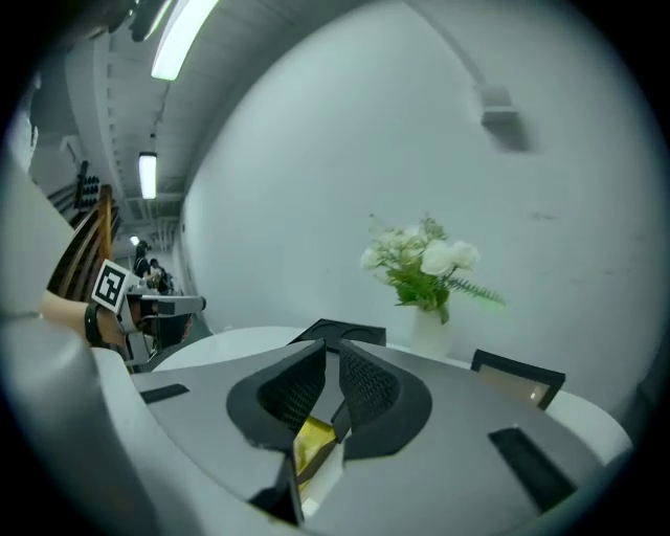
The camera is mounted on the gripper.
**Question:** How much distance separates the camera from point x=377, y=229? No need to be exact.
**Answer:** 40 centimetres.

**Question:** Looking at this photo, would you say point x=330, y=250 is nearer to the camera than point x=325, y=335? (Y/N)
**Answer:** N.

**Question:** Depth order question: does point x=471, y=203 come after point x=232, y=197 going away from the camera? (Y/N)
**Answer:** N.

